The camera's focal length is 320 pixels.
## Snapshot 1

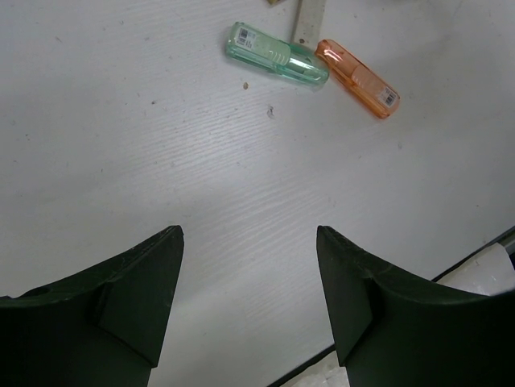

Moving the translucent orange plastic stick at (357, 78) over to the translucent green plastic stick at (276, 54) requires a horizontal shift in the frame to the left.
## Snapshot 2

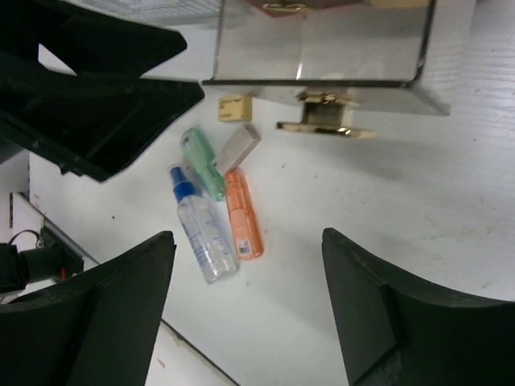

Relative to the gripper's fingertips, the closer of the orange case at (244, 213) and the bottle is the orange case.
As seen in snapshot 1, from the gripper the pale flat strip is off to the right.
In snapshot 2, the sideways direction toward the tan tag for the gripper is left.
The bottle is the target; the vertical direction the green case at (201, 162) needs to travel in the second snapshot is down.
